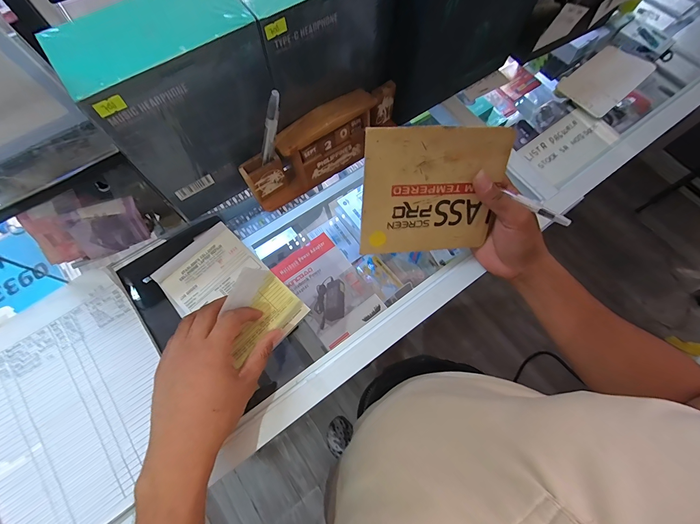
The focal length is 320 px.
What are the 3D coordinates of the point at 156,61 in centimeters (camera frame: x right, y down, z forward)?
(-15.9, -16.5, 26.2)

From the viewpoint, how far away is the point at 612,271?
1.578 meters

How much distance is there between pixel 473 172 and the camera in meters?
0.336

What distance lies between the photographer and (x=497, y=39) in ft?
1.531

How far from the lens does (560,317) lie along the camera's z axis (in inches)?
14.67

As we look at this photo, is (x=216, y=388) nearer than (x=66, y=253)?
Yes

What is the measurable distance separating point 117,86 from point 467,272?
1.306 feet

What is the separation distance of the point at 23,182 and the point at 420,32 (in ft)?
1.369

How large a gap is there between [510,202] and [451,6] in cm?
22.2

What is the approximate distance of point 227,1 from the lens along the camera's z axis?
0.282m

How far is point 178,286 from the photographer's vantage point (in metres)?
0.389

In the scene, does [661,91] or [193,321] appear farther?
[661,91]

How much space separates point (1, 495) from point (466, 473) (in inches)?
17.14

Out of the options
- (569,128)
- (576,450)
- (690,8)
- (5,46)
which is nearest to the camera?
(576,450)

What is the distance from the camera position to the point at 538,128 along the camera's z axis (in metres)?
0.782

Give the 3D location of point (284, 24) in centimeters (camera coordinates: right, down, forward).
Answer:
(-6.0, -21.7, 29.3)

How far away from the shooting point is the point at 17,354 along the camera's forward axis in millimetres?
357

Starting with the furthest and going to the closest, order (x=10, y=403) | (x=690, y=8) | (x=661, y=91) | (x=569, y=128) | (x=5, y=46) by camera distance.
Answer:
(x=690, y=8), (x=661, y=91), (x=569, y=128), (x=10, y=403), (x=5, y=46)

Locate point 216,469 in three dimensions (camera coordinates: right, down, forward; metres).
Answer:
(-0.132, 0.206, 0.317)

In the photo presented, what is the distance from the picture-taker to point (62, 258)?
0.363m

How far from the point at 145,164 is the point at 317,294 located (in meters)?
0.351

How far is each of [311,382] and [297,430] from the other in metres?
1.107

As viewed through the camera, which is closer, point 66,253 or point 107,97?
point 107,97
